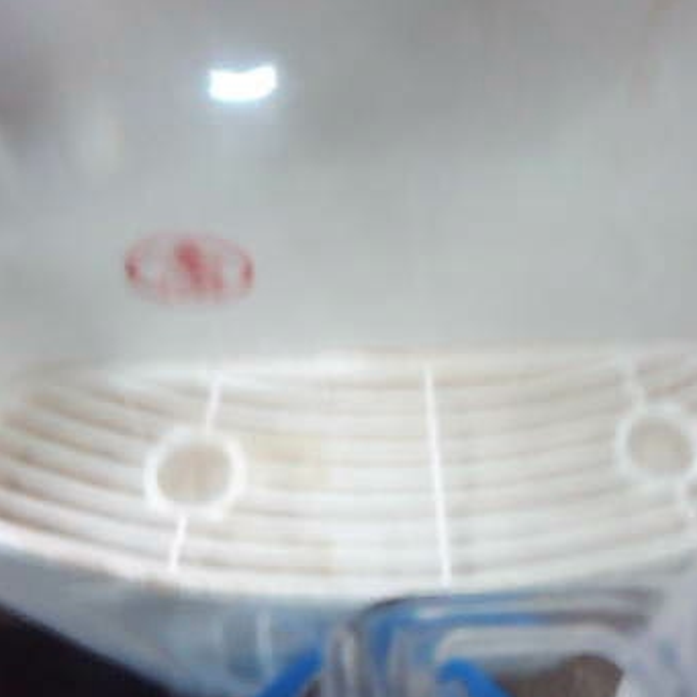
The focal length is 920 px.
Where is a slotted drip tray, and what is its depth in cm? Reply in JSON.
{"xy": [420, 462], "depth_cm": 23.7}
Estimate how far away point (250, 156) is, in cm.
16.4
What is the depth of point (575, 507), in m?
0.236
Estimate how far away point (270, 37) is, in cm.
13.7
